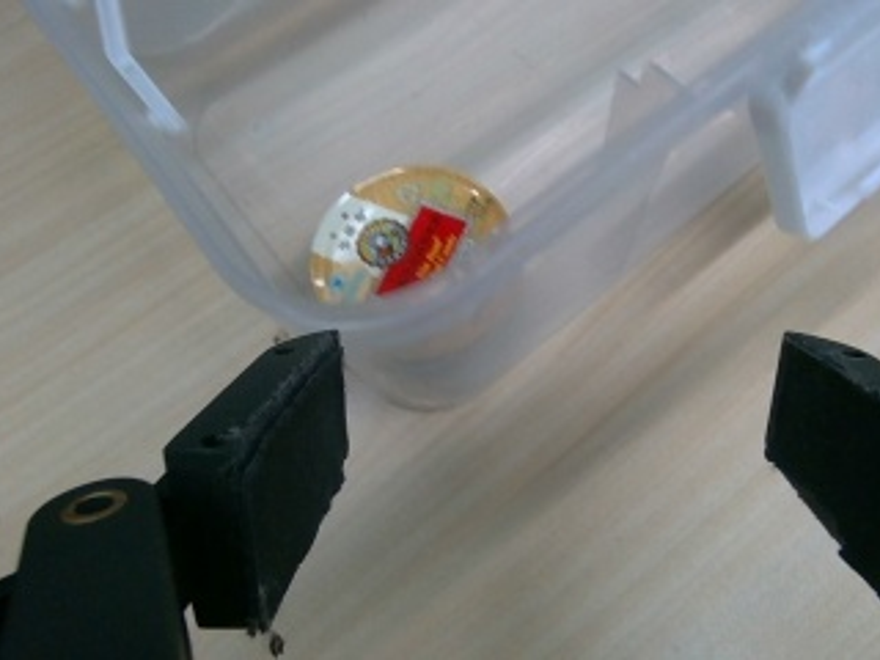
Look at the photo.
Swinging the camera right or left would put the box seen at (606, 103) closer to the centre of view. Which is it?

right

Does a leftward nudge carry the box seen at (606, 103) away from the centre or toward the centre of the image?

toward the centre

